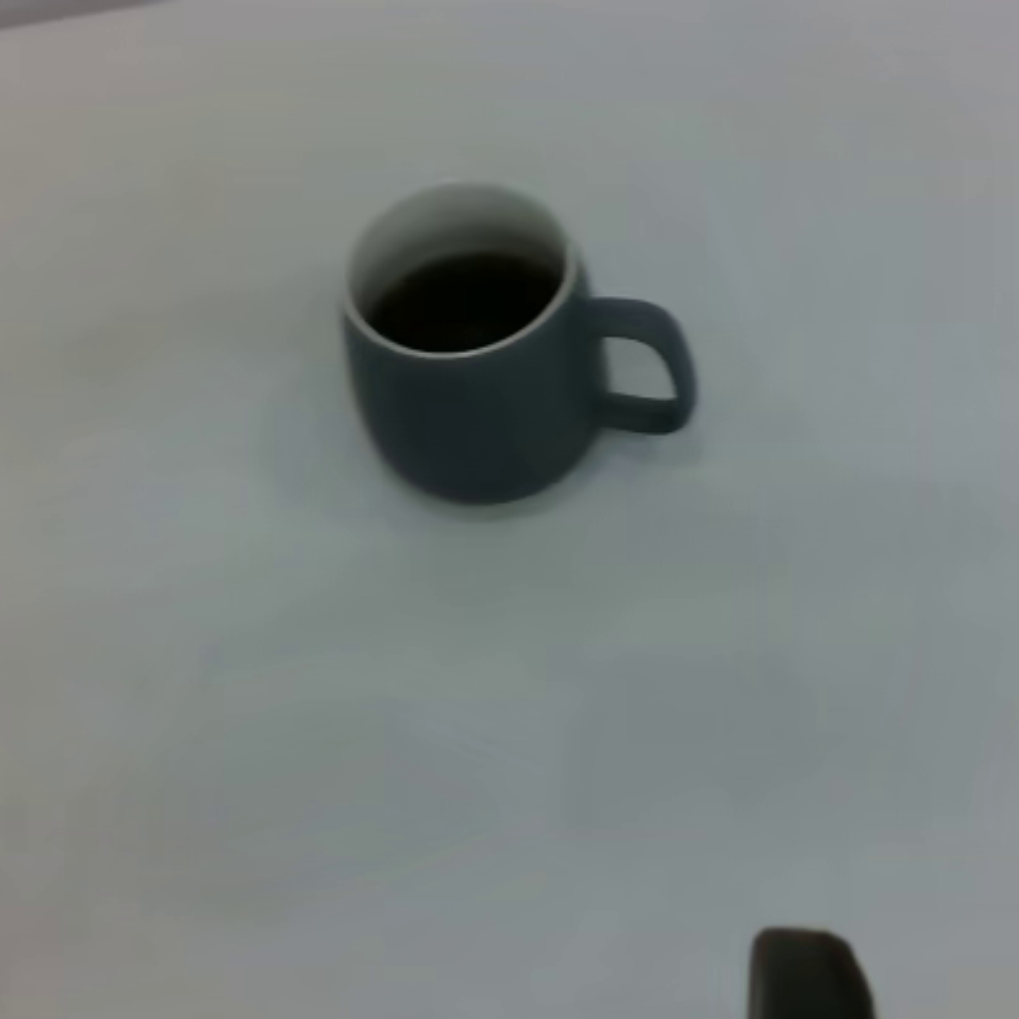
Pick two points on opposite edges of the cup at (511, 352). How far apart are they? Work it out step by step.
Physical size ≈ 11.3 cm
Edge pixels: (438, 188), (566, 475)
Size in the image = √((566 - 438)² + (475 - 188)²) = 314 px
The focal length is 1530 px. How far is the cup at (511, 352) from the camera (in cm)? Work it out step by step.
Depth = focal length · physical size / size in the image = 1530 · 11.3 / 314 = 55.1 cm
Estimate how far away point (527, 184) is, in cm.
65.2
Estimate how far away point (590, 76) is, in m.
0.68
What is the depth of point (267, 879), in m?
0.50
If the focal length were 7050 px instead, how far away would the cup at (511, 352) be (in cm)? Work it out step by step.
Depth = focal length · physical size / size in the image = 7050 · 11.3 / 314 = 253.7 cm
